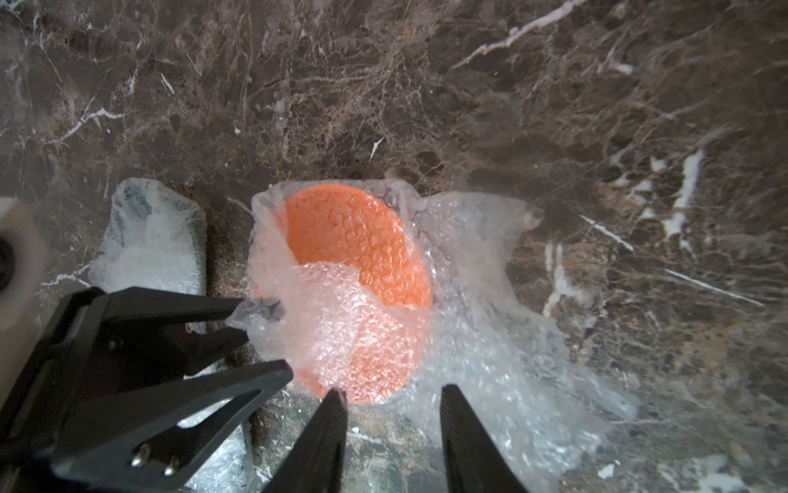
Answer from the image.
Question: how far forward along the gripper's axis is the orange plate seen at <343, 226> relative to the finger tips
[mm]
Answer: 111

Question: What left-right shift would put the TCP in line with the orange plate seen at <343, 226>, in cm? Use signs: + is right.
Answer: -3.5

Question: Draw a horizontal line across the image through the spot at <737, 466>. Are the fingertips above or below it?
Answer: above

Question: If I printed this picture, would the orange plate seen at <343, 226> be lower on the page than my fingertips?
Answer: no

